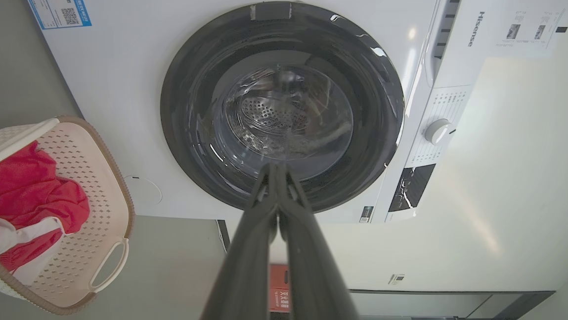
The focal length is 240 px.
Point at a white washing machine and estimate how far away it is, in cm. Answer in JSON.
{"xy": [242, 65], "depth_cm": 46.8}
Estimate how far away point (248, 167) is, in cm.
61.3
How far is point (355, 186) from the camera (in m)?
0.57
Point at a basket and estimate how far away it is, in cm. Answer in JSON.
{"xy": [62, 291], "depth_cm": 40.7}
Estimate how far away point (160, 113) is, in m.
0.51
